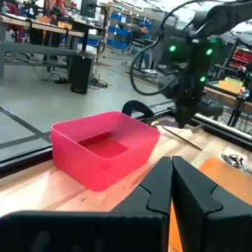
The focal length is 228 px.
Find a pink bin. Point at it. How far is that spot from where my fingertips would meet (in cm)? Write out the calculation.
Where the fingertips would meet: at (173, 167), depth ≈ 11.0 cm
Pink bin: at (106, 148), depth ≈ 47.5 cm
Forward = object depth - fingertip depth = 47.5 - 11.0 = 36.5 cm
Right of the fingertips ≈ -10.8 cm
Down from the fingertips ≈ 2.3 cm
Total distance = sqrt(forward^2 + right^2 + down^2) = sqrt(36.5^2 + (-10.8)^2 + 2.3^2) = 38.1 cm
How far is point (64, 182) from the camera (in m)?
0.351
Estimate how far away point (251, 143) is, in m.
0.737
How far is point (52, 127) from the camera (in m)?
0.358
